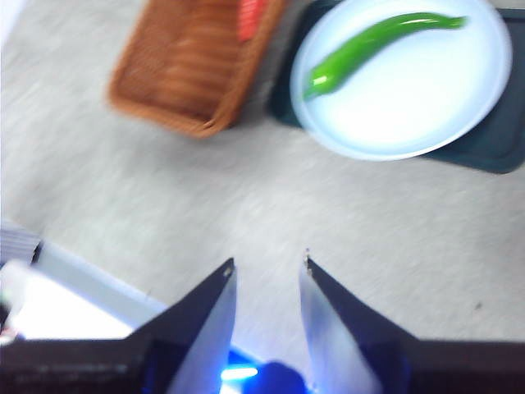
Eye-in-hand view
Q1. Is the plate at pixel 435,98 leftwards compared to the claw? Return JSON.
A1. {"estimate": false}

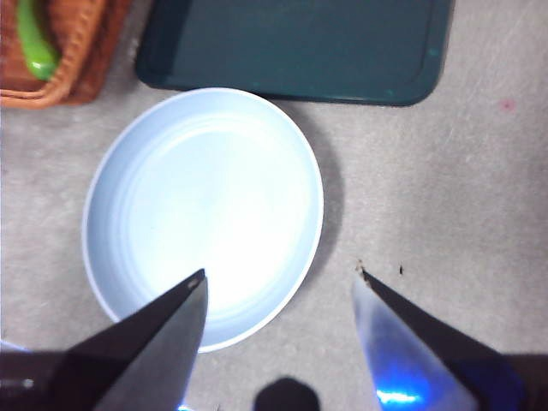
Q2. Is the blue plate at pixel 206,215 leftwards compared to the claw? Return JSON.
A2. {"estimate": true}

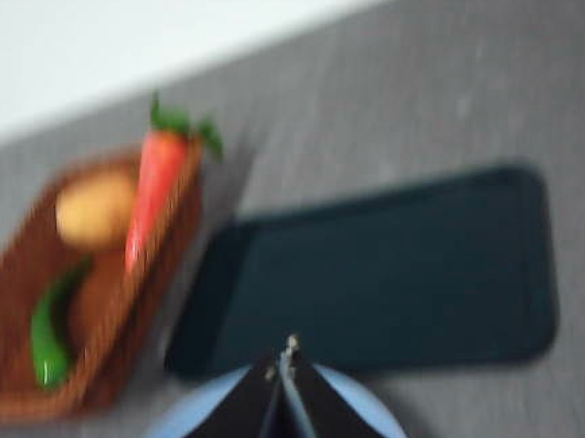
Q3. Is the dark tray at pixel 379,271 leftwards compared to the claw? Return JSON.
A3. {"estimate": false}

